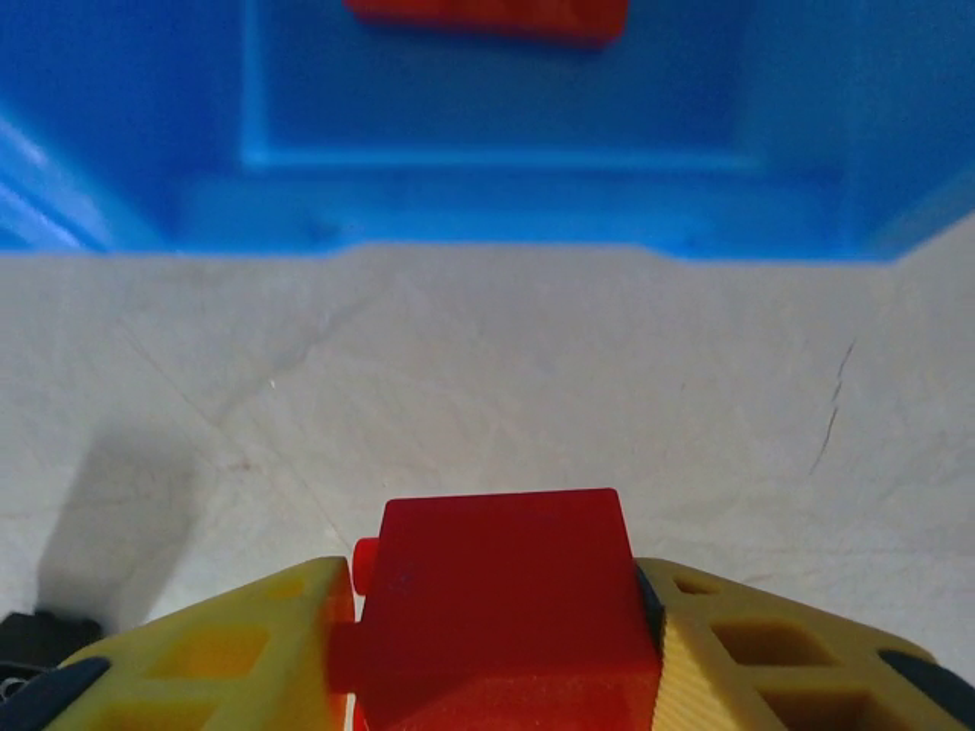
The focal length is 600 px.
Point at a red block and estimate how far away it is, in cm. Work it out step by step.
Position in the image: (503, 623)
Edges: (364, 610), (642, 610)
Size in the image = 642 − 364 = 278 px
Physical size ≈ 3.9 cm
Depth = focal length × physical size ÷ size in the image = 600 × 3.9 ÷ 278 = 8.4 cm
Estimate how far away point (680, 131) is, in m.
0.16
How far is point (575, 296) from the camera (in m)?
0.17
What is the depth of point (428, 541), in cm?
9.4
